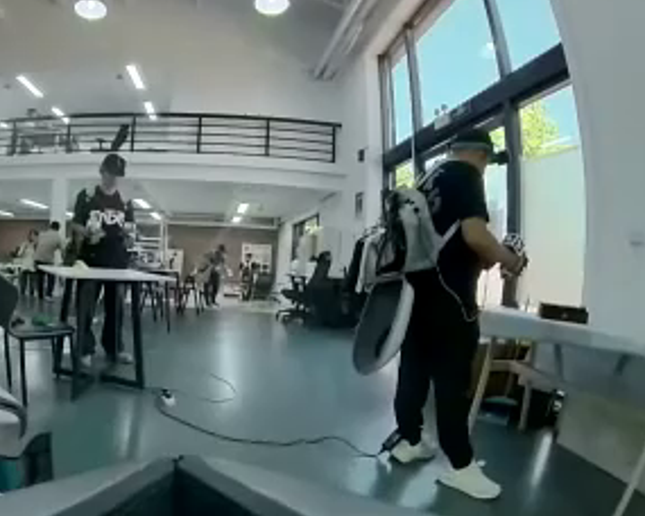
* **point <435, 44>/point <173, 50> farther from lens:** point <173, 50>
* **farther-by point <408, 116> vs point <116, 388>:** 3.36 metres
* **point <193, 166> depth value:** 5.48 metres
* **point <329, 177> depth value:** 6.37 metres
